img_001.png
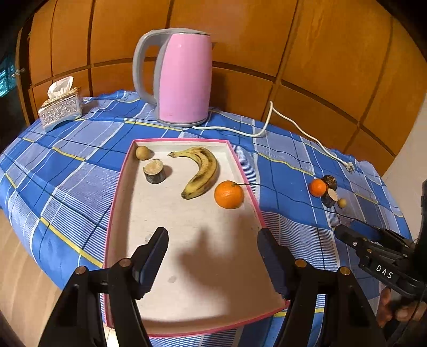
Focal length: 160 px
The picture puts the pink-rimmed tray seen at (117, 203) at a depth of 18.9 centimeters.
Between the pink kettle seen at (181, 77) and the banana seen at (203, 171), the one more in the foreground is the banana.
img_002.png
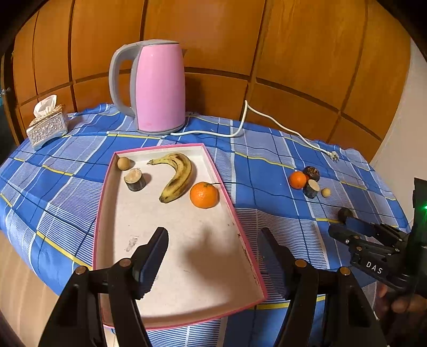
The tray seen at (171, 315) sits 13.6 centimeters from the camera.
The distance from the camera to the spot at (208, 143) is 37.9 centimeters.
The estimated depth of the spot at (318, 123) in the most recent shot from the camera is 50.4 centimeters.
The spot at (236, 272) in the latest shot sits 18.4 centimeters from the camera.
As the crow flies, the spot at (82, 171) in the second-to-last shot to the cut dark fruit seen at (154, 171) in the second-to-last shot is 16.0 centimeters.
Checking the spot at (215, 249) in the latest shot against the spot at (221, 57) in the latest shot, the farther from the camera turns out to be the spot at (221, 57) in the latest shot.
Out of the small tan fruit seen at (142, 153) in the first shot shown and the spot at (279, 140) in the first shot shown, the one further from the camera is the spot at (279, 140) in the first shot shown.
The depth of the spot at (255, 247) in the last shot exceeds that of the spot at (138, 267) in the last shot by 14.6 centimeters.
